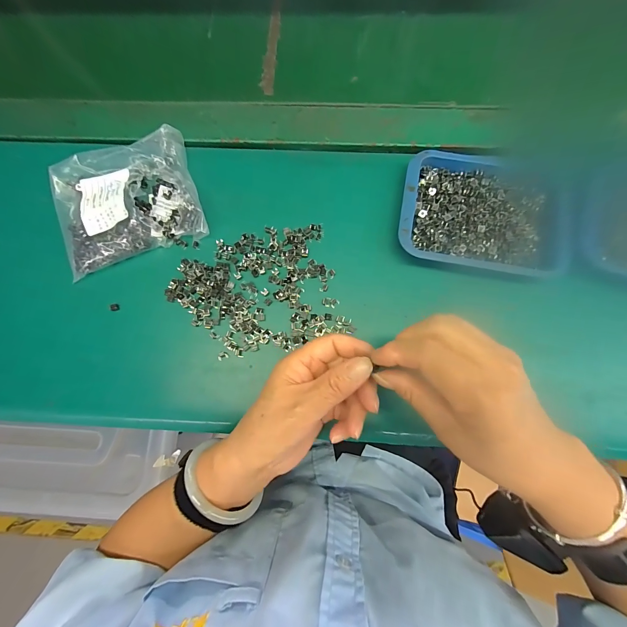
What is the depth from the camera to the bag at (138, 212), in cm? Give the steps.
Opposite edges: (59, 225), (193, 180)
Real size across the view ≈ 14.4 cm
Size in the image = √((193 - 59)² + (225 - 180)²) = 141 px
Focal length ≈ 300 px
Depth = focal length · real size / size in the image = 300 · 14.4 / 141 = 30.6 cm
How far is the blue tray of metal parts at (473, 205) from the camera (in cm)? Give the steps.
Opposite edges: (402, 198), (569, 227)
Real size across the view ≈ 17.2 cm
Size in the image = √((569 - 402)² + (227 - 198)²) = 169 px
Depth = focal length · real size / size in the image = 300 · 17.2 / 169 = 30.5 cm
